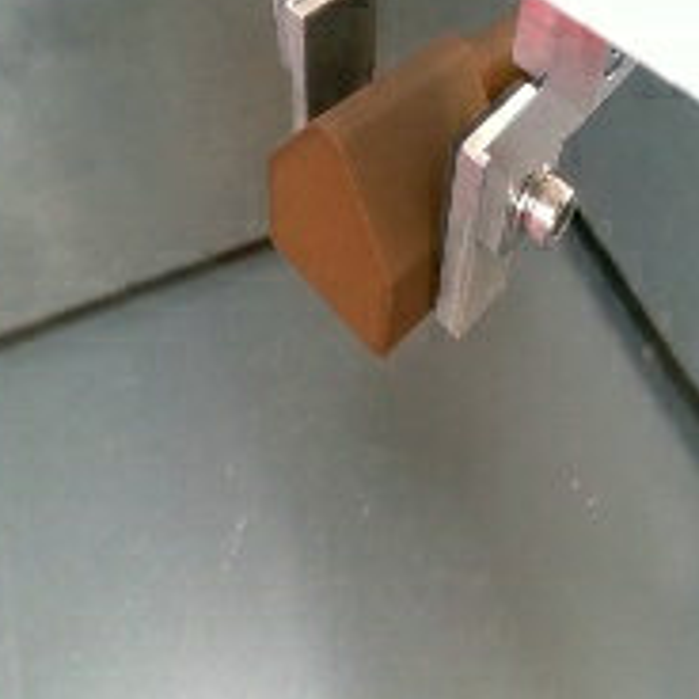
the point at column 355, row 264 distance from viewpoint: 12.5 centimetres
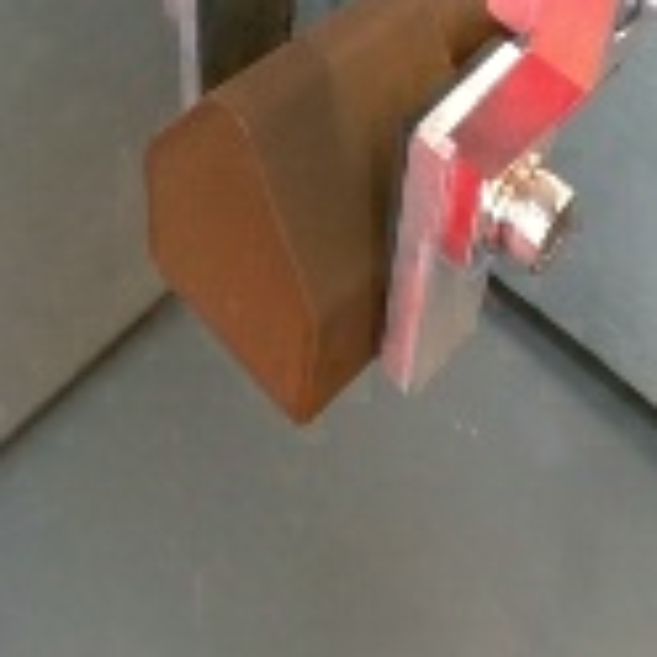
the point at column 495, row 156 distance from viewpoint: 10.6 centimetres
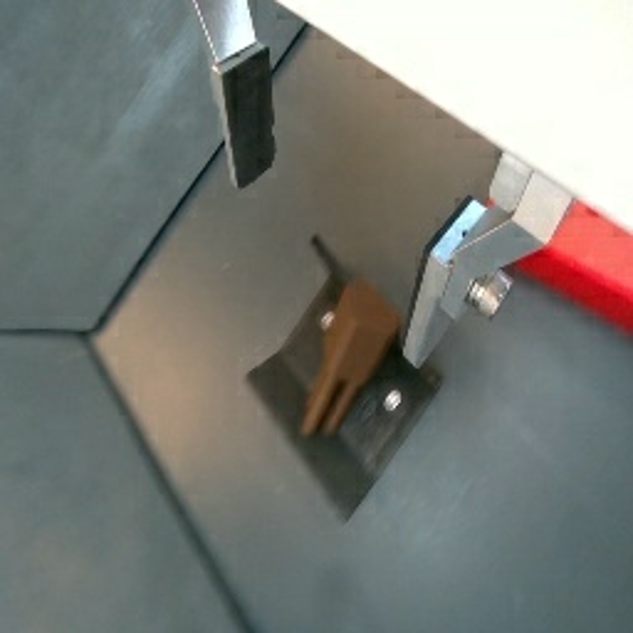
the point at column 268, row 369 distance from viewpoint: 33.7 centimetres
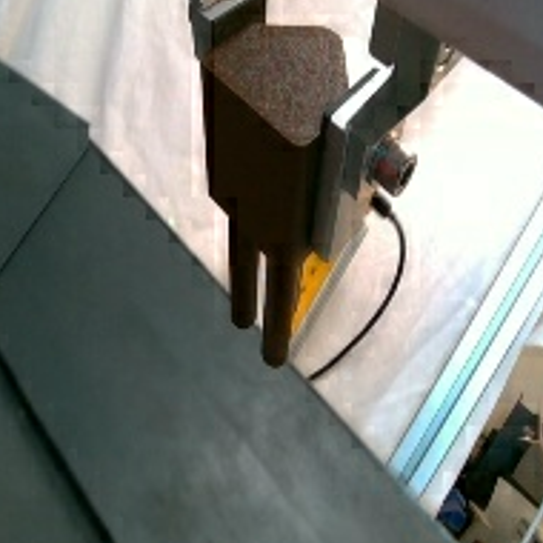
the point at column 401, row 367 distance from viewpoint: 50.5 centimetres
